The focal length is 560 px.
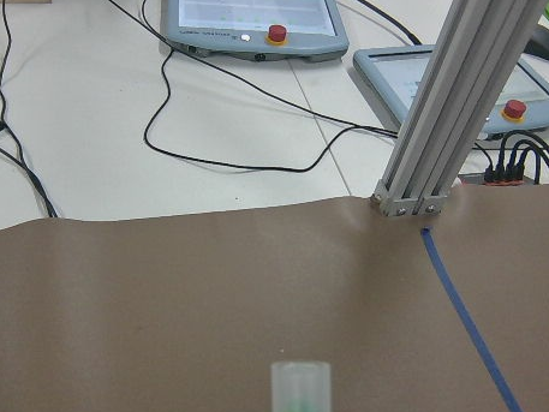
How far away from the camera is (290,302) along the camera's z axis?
0.48 m

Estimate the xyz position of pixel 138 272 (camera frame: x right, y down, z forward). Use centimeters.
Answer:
(-11.7, 5.7, 47.5)

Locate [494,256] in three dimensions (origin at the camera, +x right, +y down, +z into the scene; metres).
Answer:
(0.214, 0.049, 0.546)

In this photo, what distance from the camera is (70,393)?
394 millimetres

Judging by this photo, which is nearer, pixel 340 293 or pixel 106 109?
pixel 340 293

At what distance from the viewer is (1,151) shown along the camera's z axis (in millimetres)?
695

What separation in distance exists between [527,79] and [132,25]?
659mm

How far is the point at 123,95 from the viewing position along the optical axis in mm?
809

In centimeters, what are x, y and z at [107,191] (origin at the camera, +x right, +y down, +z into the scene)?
(-20.3, -1.8, 67.7)

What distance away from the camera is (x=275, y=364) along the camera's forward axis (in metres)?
0.43

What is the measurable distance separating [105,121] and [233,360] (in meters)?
0.46

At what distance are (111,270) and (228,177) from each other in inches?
11.13

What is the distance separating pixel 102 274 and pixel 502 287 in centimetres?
36.2

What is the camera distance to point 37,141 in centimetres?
72.0

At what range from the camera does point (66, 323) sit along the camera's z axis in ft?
1.42

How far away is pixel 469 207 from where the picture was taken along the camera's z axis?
587mm

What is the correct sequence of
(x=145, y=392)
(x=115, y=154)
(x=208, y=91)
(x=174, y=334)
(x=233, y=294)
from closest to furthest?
(x=145, y=392)
(x=174, y=334)
(x=233, y=294)
(x=115, y=154)
(x=208, y=91)

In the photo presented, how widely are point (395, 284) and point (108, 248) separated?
10.18 inches

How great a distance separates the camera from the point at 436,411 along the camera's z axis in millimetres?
426

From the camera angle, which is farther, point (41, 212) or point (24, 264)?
point (41, 212)

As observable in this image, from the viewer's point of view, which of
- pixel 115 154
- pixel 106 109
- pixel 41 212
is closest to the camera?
pixel 41 212

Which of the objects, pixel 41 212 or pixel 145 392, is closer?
pixel 145 392

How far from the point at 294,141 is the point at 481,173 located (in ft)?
0.85
